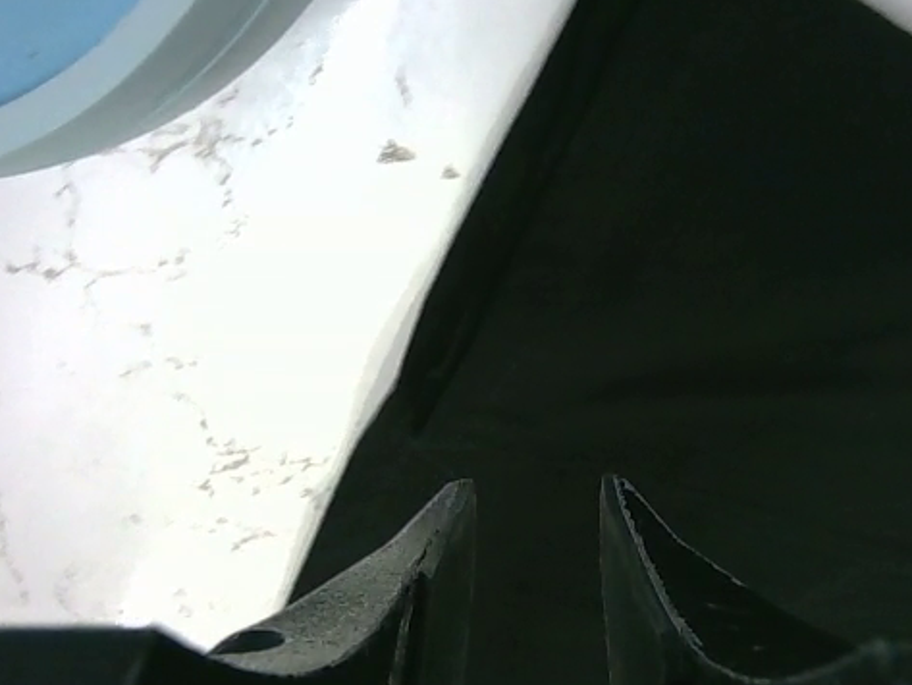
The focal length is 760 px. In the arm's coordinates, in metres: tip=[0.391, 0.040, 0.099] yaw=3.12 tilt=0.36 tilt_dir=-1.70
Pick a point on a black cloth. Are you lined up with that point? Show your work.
Black cloth: at (783, 286)
Spot straight below the gripper: (525, 320)
Offset right in the image ≈ 0.076 m
Offset up in the image ≈ 0.009 m
Image right, in the arm's axes = (cos(yaw), sin(yaw)) = (cos(3.12), sin(3.12)) = (-1.000, 0.022)
Image up, in the arm's axes = (-sin(yaw), cos(yaw)) = (-0.022, -1.000)
Move = offset right × image right + offset up × image up = 0.076 × (-1.000, 0.022) + 0.009 × (-0.022, -1.000) = (-0.076, -0.007) m
New position = tip + move = (0.391, 0.040) + (-0.076, -0.007) = (0.315, 0.033) m
Distance to move = √((-0.076)² + (-0.007)²) = 0.076 m
Lined up (within 0.02 m)? 0.076 ≥ 0.02, so no
